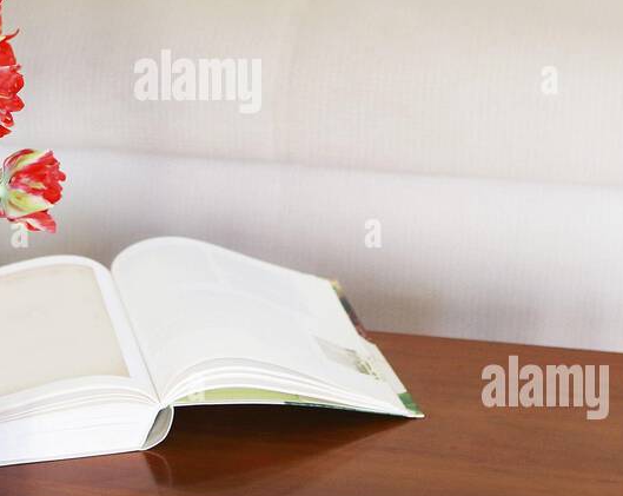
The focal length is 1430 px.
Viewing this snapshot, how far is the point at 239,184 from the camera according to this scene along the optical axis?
1591mm

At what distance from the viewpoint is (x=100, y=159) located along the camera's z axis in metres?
1.60

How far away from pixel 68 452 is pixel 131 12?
79 centimetres

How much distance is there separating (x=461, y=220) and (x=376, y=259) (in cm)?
10

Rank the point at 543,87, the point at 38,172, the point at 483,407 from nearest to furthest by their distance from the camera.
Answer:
1. the point at 38,172
2. the point at 483,407
3. the point at 543,87

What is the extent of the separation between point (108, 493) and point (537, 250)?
33.1 inches

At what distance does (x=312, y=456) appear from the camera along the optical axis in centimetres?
86

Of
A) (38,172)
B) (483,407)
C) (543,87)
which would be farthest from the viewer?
(543,87)

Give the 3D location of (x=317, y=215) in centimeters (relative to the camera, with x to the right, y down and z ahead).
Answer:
(1, -4, 158)

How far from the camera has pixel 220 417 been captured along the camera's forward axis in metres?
0.90

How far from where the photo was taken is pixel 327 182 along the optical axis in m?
1.57

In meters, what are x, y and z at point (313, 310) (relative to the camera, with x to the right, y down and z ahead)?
(0.00, 0.04, 1.01)

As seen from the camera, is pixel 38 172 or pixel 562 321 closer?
pixel 38 172

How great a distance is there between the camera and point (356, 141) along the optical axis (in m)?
1.50

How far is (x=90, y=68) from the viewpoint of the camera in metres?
1.51

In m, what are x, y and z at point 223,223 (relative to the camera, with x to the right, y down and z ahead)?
(-0.10, -0.03, 1.61)

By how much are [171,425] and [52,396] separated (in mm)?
78

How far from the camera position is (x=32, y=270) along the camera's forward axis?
1.03 metres

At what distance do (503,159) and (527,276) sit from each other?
0.48 feet

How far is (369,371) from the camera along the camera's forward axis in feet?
3.08

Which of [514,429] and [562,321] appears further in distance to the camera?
[562,321]

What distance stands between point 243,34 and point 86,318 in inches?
24.7

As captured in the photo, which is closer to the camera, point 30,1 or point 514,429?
point 514,429
